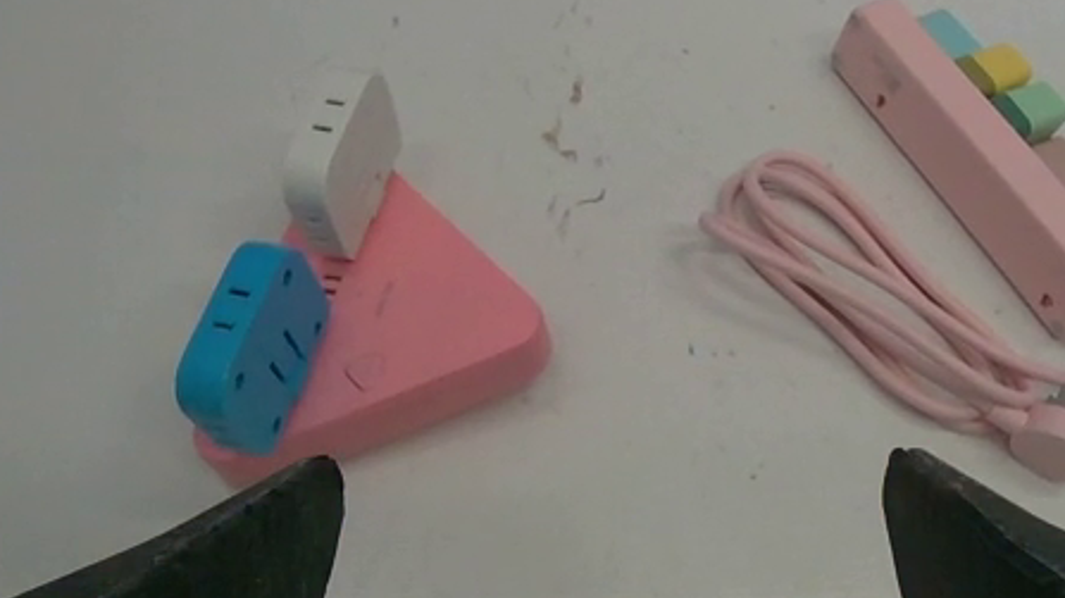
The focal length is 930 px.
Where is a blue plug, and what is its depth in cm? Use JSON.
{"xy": [246, 365], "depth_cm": 29.6}
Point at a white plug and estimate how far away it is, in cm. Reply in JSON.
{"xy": [341, 160], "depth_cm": 33.6}
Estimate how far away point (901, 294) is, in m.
0.429
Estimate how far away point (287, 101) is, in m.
0.445
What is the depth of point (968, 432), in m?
0.419
